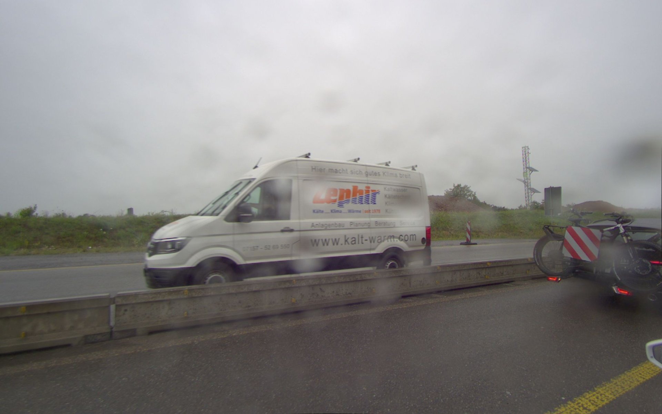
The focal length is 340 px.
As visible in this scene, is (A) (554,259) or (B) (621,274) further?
(A) (554,259)

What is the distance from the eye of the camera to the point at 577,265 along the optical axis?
5.12 m

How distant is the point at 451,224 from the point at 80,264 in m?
9.94

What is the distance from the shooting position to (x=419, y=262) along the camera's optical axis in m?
7.25

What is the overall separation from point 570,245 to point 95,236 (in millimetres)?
19076

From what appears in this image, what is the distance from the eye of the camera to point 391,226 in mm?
7217

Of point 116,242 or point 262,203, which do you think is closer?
point 262,203

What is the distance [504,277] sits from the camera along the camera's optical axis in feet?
18.4

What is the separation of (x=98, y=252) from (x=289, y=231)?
9762 mm

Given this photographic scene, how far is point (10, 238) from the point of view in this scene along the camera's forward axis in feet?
48.4

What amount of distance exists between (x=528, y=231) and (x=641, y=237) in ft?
4.51

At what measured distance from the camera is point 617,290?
4759 millimetres

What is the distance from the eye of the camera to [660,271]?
471 cm

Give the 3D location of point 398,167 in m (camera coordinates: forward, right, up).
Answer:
(7.52, 1.43, 0.89)

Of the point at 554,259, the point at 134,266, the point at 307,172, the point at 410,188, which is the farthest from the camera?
the point at 134,266

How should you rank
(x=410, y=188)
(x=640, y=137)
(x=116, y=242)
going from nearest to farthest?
(x=640, y=137)
(x=410, y=188)
(x=116, y=242)

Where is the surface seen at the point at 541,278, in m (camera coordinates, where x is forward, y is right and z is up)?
(5.36, 3.29, -1.05)

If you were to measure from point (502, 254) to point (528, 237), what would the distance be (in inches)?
18.5

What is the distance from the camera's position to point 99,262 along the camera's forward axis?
9624 millimetres

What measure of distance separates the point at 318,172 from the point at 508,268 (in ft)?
12.2

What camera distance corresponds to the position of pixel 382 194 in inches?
283

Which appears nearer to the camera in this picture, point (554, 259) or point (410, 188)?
point (554, 259)

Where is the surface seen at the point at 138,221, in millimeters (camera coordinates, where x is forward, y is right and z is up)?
(18299, -10538, -624)
